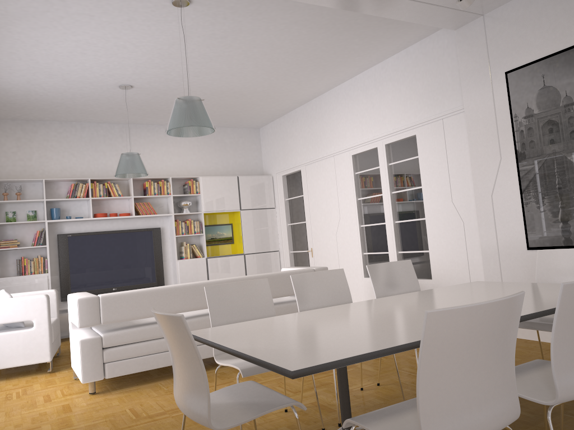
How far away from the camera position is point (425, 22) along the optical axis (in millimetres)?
5209

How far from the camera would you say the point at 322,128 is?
813 cm

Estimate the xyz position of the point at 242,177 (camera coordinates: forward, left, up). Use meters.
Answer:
(9.39, 0.83, 0.51)

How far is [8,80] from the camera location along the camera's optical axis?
6.24 m

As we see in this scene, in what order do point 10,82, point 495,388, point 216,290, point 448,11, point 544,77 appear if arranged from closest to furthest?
1. point 495,388
2. point 216,290
3. point 544,77
4. point 448,11
5. point 10,82

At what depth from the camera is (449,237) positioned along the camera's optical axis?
5.90 metres

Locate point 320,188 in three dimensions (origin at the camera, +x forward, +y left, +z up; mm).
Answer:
(8257, -563, 269)

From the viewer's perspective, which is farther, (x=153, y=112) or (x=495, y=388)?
(x=153, y=112)

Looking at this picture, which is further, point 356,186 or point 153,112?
point 153,112

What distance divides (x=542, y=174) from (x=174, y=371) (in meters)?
3.89

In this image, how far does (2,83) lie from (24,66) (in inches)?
28.3

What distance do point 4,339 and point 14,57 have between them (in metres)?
3.09

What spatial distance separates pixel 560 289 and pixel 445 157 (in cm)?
421

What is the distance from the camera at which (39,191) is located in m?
7.94

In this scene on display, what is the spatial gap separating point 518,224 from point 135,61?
15.3ft

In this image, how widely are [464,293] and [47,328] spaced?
431cm

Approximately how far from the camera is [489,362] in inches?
66.4

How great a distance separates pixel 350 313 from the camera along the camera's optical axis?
2898mm

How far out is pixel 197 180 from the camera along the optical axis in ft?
29.9

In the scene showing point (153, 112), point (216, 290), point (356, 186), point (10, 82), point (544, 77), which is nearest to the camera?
point (216, 290)

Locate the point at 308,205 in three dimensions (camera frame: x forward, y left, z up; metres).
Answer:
(8.62, -0.36, -0.02)

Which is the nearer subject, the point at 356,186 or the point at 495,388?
the point at 495,388

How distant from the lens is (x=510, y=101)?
16.1 feet
